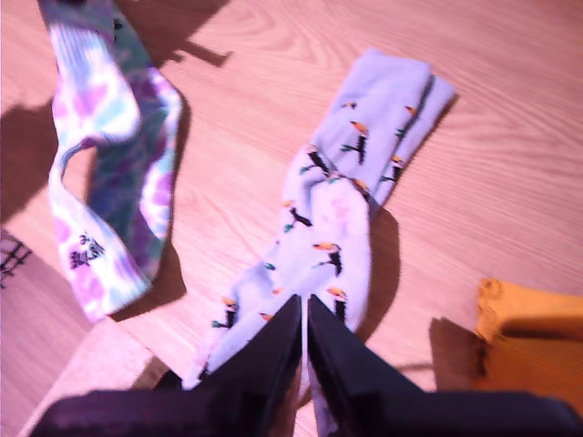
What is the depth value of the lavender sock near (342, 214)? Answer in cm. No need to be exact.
Approximately 25 centimetres.
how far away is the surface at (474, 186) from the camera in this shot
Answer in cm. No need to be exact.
I'd say 30 centimetres.
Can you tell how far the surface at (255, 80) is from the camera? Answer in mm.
The surface at (255, 80) sits about 365 millimetres away.
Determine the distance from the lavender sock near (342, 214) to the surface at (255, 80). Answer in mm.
It comes to 178 millimetres.
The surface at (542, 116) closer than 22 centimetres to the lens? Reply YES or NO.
NO
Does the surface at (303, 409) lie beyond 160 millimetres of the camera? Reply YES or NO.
YES
